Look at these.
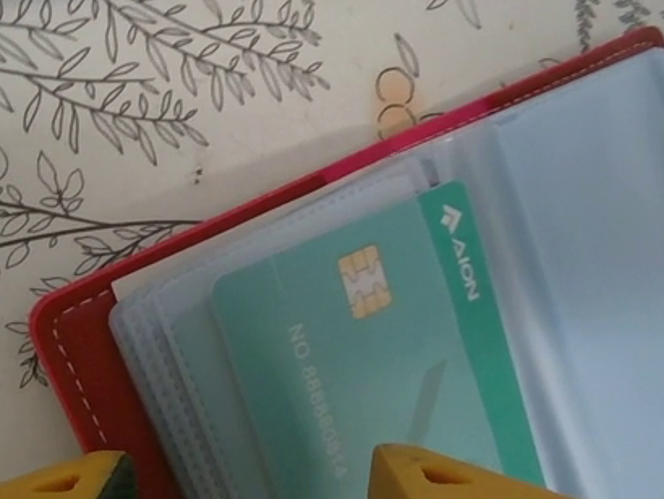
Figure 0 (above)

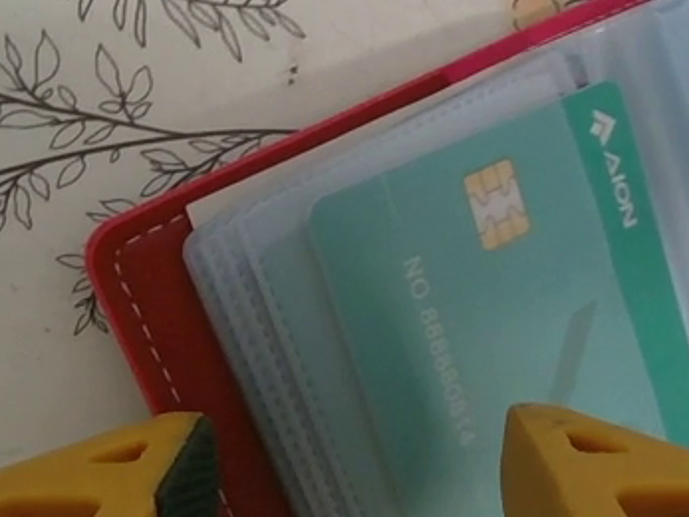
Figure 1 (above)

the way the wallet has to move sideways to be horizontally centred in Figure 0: left.
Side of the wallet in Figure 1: right.
